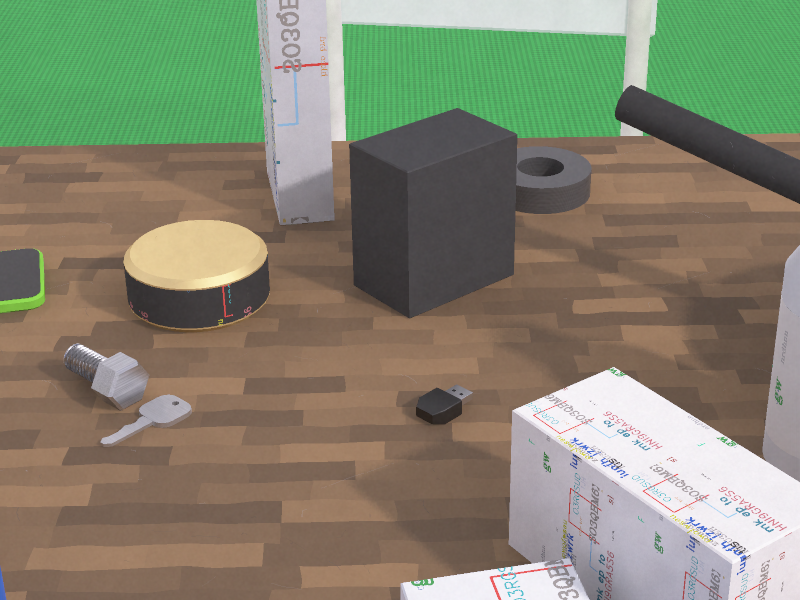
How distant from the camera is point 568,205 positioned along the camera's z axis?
1022 mm

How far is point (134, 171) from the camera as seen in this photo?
1089 mm

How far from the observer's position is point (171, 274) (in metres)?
0.879

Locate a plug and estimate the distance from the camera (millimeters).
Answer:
(442, 404), 803 millimeters

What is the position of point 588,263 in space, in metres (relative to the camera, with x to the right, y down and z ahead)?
(0.118, -0.023, 0.958)

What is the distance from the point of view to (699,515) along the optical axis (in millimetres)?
609

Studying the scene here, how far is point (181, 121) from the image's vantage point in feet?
10.847

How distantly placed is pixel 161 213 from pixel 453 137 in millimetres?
237

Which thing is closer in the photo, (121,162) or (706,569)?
(706,569)

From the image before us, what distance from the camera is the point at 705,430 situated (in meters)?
0.661

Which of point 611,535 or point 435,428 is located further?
point 435,428

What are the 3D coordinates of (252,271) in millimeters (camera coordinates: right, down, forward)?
(-86, -17, 889)

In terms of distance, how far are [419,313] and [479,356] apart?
58 millimetres

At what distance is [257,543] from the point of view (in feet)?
2.360

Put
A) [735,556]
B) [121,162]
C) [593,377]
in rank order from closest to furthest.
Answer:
[735,556]
[593,377]
[121,162]

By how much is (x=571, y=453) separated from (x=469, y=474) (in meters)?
0.123

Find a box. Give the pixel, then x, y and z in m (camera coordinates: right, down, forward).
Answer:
[433,210], at (0.019, -0.051, 0.878)

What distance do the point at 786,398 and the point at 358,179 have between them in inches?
11.30

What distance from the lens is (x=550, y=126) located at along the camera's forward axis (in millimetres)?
3254
